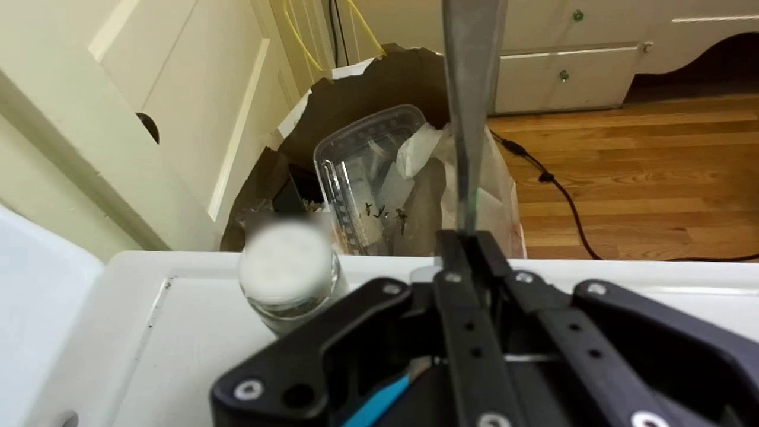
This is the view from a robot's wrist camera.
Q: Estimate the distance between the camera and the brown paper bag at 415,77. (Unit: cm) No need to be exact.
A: 51
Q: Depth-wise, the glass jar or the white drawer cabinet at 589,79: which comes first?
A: glass jar
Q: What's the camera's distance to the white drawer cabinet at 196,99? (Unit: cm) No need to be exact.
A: 83
